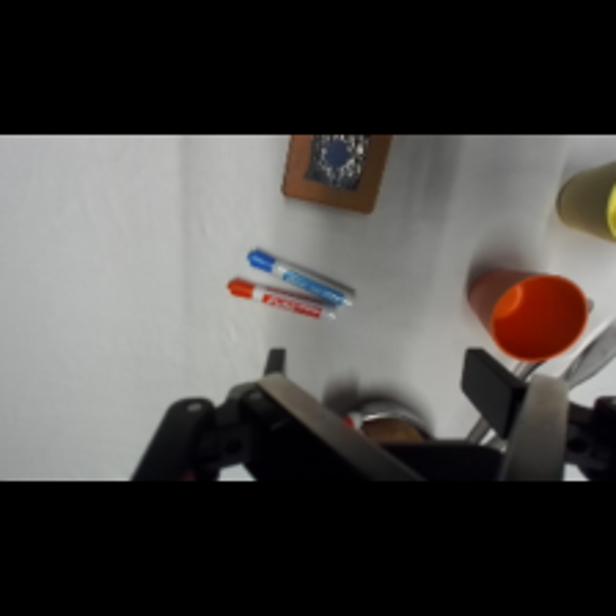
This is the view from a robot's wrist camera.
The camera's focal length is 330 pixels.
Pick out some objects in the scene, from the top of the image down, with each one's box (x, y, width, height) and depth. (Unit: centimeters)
brown box: [283, 135, 110, 79], 31.6 cm
yellow cup: [558, 162, 58, 80], 29.0 cm
blue marker: [248, 250, 107, 55], 36.9 cm
orange cup: [470, 270, 118, 93], 34.7 cm
red marker: [228, 280, 108, 39], 37.5 cm
metal utensil: [468, 297, 126, 149], 38.9 cm
metal utensil: [487, 322, 129, 129], 37.9 cm

